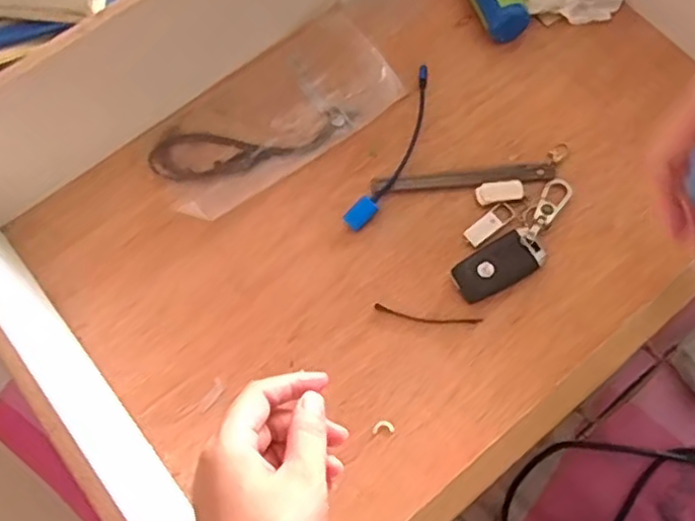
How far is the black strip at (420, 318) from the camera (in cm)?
52.1
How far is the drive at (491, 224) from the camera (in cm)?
53.6
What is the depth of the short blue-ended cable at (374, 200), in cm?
56.0
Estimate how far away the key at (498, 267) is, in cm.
52.0
